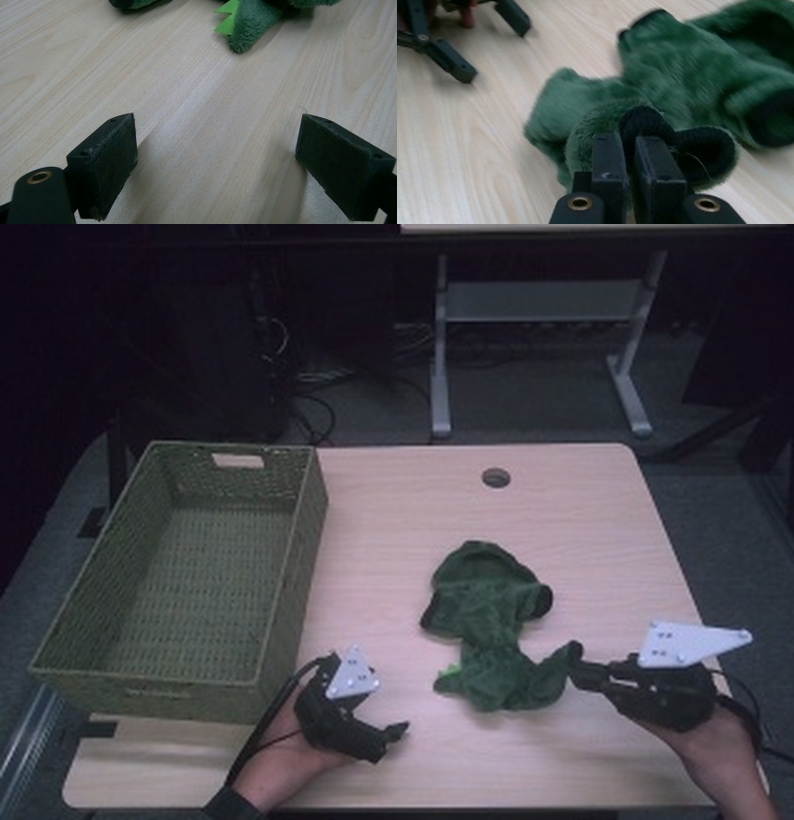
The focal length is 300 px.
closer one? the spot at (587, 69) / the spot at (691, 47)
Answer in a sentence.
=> The spot at (691, 47) is nearer the lens.
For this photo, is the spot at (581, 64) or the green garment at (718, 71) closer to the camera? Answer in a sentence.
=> The green garment at (718, 71) is closer to the camera.
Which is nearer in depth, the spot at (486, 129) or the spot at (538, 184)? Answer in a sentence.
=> Pretty sure it's the spot at (538, 184).
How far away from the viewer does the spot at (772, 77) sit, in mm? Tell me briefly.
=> 193 mm.
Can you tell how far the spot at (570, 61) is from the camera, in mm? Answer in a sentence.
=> It's roughly 296 mm from the lens.
